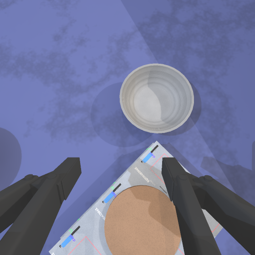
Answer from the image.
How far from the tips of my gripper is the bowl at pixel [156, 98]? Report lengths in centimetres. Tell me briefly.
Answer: Distance is 13 centimeters.
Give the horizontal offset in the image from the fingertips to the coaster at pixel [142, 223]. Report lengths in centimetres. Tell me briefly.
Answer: It's 2 centimeters right.
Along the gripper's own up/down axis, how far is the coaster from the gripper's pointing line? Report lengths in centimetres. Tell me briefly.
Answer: Moving 9 centimeters down aligns it.
